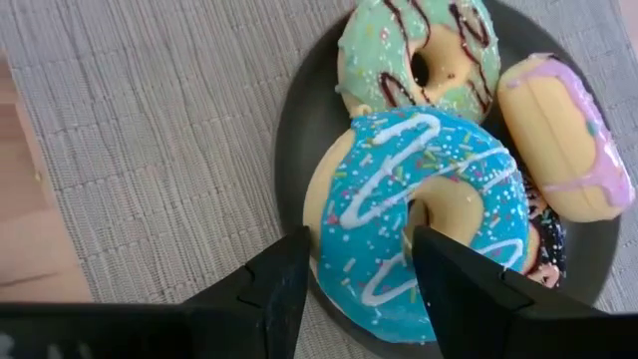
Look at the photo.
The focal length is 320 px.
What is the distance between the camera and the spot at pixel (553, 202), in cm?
Depth: 14 cm.
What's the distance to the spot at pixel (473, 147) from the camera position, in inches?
Depth: 4 in.
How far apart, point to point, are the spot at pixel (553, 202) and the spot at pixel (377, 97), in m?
~0.09 m
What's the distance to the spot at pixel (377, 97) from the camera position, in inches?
Somewhere near 5 in.
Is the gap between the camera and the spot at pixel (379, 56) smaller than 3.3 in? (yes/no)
no
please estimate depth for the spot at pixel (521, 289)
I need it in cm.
Roughly 6 cm from the viewpoint.
